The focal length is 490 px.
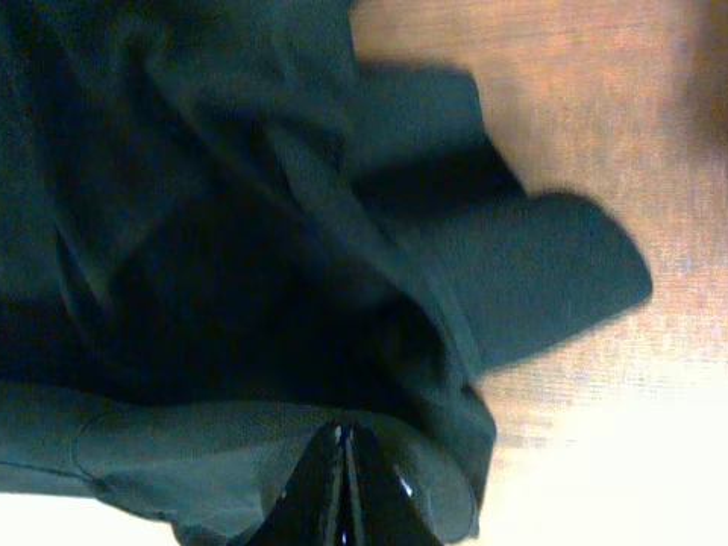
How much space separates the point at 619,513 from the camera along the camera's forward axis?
8.05 inches

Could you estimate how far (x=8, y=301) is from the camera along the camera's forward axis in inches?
10.09

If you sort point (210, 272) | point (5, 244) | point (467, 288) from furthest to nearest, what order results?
point (5, 244) > point (210, 272) > point (467, 288)

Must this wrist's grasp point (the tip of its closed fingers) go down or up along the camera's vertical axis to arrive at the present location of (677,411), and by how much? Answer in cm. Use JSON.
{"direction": "down", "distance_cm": 2.1}

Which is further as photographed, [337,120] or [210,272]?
[210,272]

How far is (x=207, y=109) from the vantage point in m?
0.219

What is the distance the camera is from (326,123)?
213mm

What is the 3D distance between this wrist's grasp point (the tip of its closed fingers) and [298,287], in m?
0.135

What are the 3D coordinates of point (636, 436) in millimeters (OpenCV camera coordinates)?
(110, 66, 204)

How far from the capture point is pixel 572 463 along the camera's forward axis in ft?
0.685

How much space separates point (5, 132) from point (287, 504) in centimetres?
28.4

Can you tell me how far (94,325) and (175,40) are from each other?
0.146 meters

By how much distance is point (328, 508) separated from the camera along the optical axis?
0.064 metres

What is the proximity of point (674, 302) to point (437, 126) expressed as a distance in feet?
0.393

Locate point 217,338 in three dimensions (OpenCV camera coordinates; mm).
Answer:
(-70, 32, 234)

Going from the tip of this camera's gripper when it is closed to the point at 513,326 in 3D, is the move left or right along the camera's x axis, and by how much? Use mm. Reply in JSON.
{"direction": "right", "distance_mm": 56}

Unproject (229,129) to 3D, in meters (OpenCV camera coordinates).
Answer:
(-0.061, -0.065, 0.219)

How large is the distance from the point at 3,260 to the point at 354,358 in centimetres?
20.1

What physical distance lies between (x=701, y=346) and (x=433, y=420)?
110 mm

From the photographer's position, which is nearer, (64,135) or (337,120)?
(337,120)

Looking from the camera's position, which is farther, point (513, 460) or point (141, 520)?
point (141, 520)

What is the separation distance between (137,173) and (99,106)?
40 millimetres

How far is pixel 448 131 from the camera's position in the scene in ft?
0.699

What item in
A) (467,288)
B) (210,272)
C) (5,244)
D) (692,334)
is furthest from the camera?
(5,244)

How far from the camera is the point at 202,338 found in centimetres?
23.5

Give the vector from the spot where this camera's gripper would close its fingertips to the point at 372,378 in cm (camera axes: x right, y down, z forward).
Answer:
(0.8, 0.9, 11.2)

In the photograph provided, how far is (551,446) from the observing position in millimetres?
211
